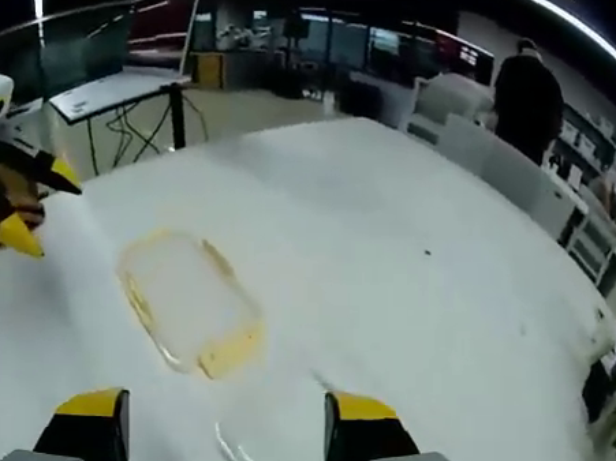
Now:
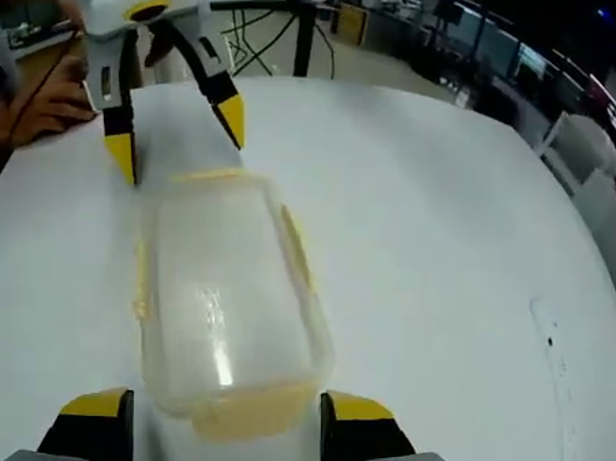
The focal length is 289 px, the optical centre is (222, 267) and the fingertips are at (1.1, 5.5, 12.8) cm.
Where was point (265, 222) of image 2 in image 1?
[195, 256]
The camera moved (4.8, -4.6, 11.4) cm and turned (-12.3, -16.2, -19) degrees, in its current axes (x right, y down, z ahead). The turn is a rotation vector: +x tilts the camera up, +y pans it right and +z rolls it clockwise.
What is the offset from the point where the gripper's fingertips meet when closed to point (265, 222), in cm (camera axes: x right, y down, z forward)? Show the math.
Match in image 1: (195, 256)
Lens distortion: small
With the camera's turn undone = (195, 256) rotated by (12.3, 16.2, 19) degrees = (293, 198)
Disparity in x = 293 - 265 = 28 px
Pixels from centre = 293 - 222 = 71 px
Depth = (focal length * move right - pixels from centre * move ahead) / disparity = (289 * 4.8 - 71 * 11.4) / 28 = (1387.2 - 809.4) / 28 = 577.8 / 28 = 20.6 cm
Right of the camera = (x - centre x) * depth / focal length = (265 - 222) * 20.6 / 289 = 3.1 cm
Down from the camera = (y - centre y) * depth / focal length = (222 - 267) * 20.6 / 289 = -3.2 cm
From the fingertips = (right, down, depth) - fingertips = (3.1, -3.2, 20.6) - (1.1, 5.5, 12.8) = (2.0, -8.7, 7.8) cm
Would the fingertips close on that exact spot? no
